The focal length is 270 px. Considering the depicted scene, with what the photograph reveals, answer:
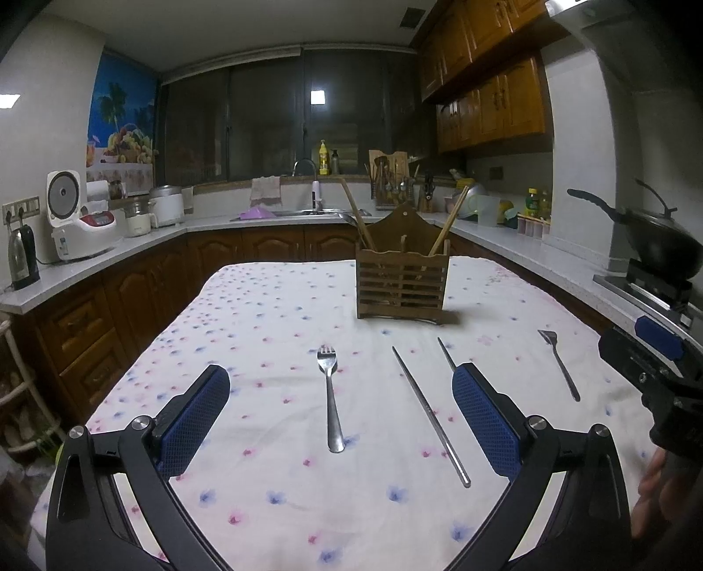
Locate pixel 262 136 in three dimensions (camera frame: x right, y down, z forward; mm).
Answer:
(-598, -1203, 1851)

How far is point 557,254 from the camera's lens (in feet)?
2.253

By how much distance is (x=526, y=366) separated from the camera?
0.963 ft

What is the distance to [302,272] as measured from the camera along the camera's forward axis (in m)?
0.673

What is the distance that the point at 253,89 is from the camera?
170.6 centimetres

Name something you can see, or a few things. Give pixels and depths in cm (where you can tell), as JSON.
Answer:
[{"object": "wok", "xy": [659, 246]}, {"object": "metal fork", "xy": [331, 395], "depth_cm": 27.5}, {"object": "rice cooker", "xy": [77, 220]}, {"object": "wooden slatted utensil holder", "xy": [402, 281], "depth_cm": 41.2}, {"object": "sink", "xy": [303, 213]}, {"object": "U-shaped kitchen counter", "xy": [132, 246], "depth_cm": 96.2}]

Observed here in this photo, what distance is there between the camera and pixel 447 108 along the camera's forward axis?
1513 millimetres

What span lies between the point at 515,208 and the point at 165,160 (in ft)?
8.891

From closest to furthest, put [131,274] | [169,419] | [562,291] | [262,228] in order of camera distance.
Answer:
[169,419] → [562,291] → [131,274] → [262,228]

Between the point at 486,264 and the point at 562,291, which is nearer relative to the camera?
the point at 562,291

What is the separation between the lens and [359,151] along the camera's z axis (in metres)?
1.890

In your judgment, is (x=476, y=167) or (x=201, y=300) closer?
(x=201, y=300)

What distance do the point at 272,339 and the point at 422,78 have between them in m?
2.181

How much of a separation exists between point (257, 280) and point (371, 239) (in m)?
0.305

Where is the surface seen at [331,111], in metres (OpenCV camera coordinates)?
(-0.055, -1.385, 1.796)

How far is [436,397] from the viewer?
266 mm

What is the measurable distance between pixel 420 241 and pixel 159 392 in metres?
0.450

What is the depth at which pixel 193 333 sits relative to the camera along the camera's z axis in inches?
15.31
